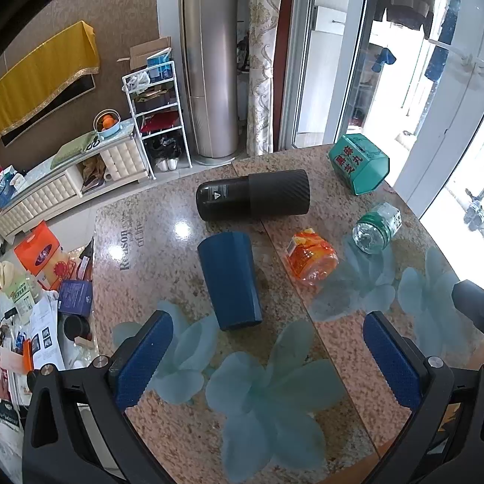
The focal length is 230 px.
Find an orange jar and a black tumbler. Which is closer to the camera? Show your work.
Orange jar: at (311, 257), depth: about 28.4 cm
Black tumbler: at (253, 196), depth: about 33.3 cm
Compare the depths: 28.4 < 33.3
Closer to the camera: orange jar
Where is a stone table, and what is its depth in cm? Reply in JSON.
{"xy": [146, 238], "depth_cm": 35.8}
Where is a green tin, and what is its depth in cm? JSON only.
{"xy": [358, 164], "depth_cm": 37.9}
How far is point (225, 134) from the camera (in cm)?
147.5
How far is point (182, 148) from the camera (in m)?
1.484
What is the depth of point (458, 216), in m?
1.548
